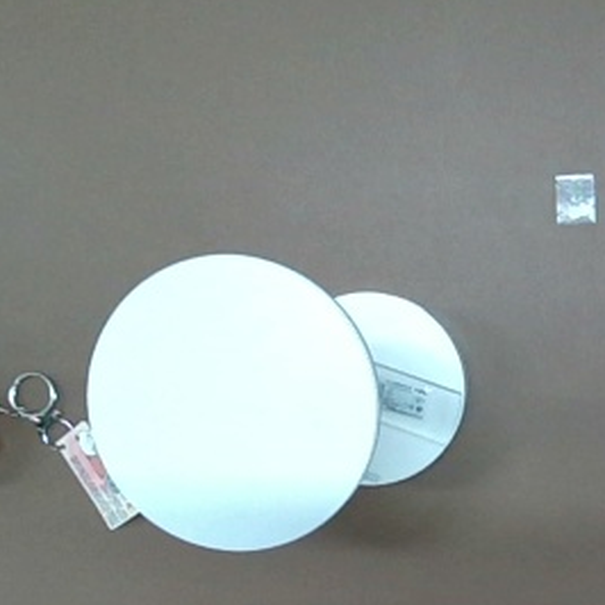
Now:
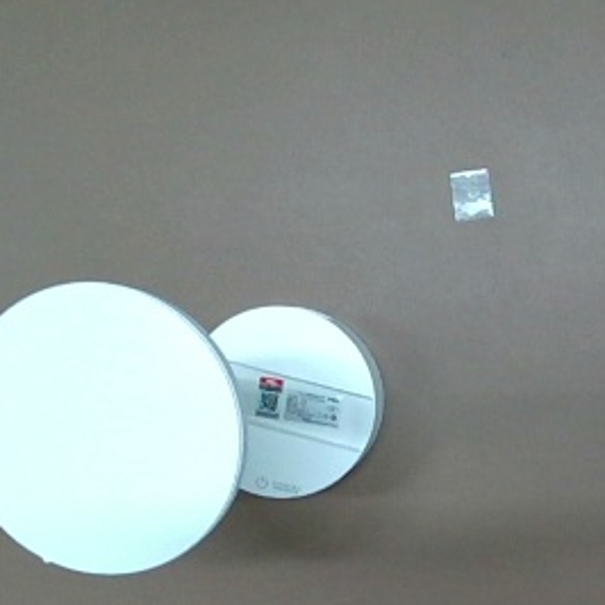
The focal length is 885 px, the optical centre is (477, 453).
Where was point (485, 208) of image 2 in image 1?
[587, 213]
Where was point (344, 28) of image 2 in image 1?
[463, 21]
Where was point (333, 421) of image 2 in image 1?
[418, 413]
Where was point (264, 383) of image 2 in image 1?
hidden
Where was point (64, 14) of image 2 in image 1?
out of view
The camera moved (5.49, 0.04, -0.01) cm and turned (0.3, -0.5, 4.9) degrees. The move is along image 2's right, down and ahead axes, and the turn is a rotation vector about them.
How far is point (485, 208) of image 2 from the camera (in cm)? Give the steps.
Match in image 1: (587, 213)
Lens distortion: small
Without the rotation = (587, 213) rotated by (-0.3, 0.5, -4.9) degrees = (574, 209)
Disparity in x = 574 - 485 = 89 px
Pixels from centre = 574 - 477 = 97 px
Depth = (focal length × move right - pixels from centre × move ahead) / disparity = (885 × 5.49 - 97 × (-0.01)) / 89 = (4858.65 - (-0.97)) / 89 = 4859.62 / 89 = 54.6 cm
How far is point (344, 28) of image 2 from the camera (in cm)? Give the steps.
Match in image 1: (463, 21)
Lens distortion: small
Without the rotation = (463, 21) rotated by (-0.3, 0.5, -4.9) degrees = (434, 29)
Disparity in x = 434 - 344 = 90 px
Pixels from centre = 434 - 477 = -43 px
Depth = (focal length × move right - pixels from centre × move ahead) / disparity = (885 × 5.49 - (-43) × (-0.01)) / 90 = (4858.65 - 0.43) / 90 = 4858.22 / 90 = 54.0 cm
